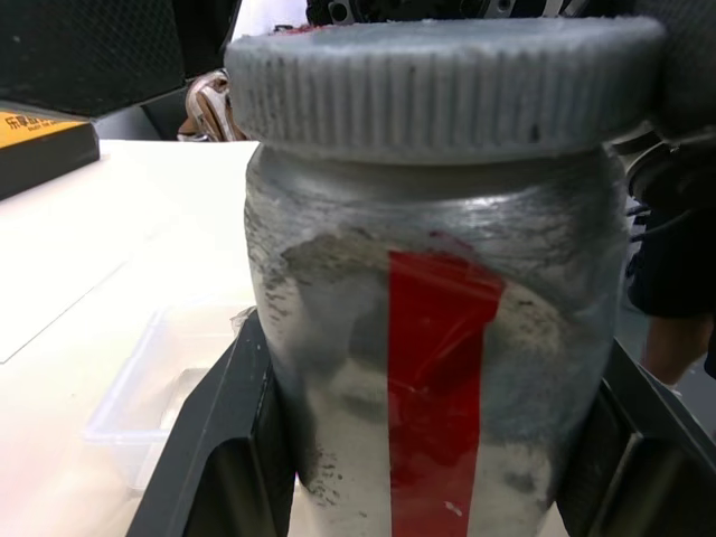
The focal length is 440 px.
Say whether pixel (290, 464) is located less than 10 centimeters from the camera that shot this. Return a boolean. True
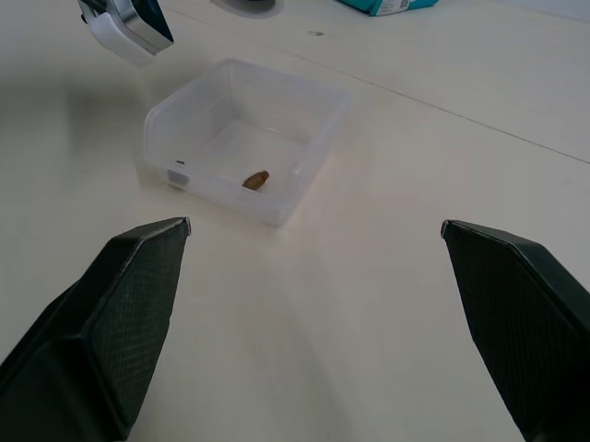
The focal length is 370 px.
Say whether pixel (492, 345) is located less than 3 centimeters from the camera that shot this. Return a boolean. False
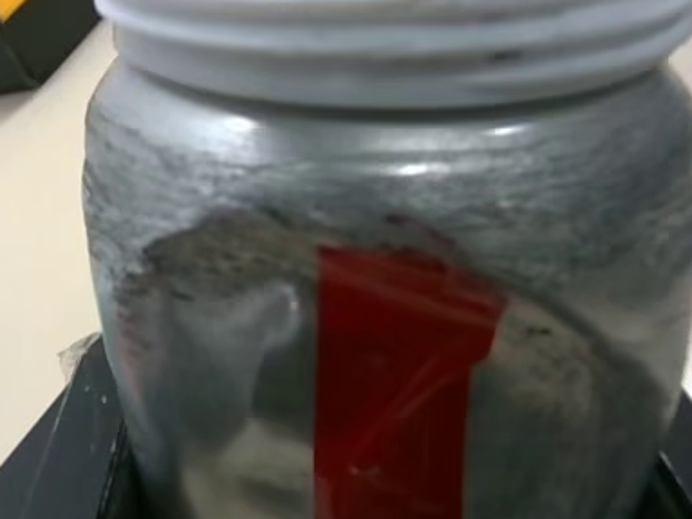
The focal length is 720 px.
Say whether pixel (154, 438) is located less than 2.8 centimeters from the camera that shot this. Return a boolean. False
